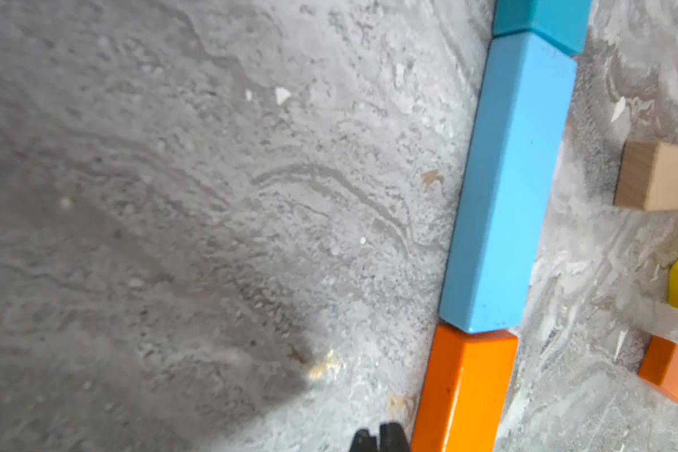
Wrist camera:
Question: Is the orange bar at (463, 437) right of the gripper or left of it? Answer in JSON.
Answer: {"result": "right"}

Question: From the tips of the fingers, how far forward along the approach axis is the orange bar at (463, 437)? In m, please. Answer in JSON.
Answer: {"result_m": 0.021}

